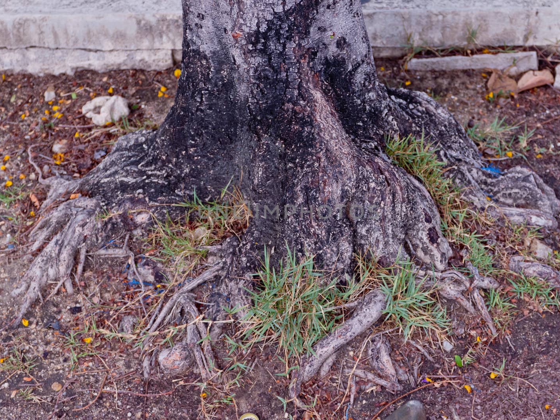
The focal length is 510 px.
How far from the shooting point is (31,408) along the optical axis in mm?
2488

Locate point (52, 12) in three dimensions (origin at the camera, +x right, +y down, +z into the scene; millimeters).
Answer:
(-1762, -1534, 4004)

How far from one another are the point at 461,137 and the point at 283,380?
186 cm

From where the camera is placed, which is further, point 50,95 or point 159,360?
point 50,95

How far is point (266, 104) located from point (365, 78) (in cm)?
63

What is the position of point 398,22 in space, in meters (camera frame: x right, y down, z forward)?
(0.89, -1.41, 3.84)

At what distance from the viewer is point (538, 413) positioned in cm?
237

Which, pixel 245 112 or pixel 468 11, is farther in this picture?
pixel 468 11

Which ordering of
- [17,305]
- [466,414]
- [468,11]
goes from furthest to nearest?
[468,11] > [17,305] > [466,414]

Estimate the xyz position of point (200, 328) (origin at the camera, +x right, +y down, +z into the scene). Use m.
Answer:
(-0.39, 0.59, 2.57)

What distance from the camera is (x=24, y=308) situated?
9.20 feet

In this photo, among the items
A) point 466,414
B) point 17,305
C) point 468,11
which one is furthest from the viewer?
point 468,11

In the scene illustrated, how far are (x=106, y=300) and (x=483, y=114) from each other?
2.78 m

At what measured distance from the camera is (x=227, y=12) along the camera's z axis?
2.39m

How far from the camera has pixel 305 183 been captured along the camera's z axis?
8.08 feet

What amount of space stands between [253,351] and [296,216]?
70cm

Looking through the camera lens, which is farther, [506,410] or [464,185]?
[464,185]

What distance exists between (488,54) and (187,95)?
2376mm

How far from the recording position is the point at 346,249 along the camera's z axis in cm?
255

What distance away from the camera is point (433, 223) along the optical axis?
2.69 meters

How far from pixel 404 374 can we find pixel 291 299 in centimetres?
65

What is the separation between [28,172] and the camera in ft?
11.4

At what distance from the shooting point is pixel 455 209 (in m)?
2.91
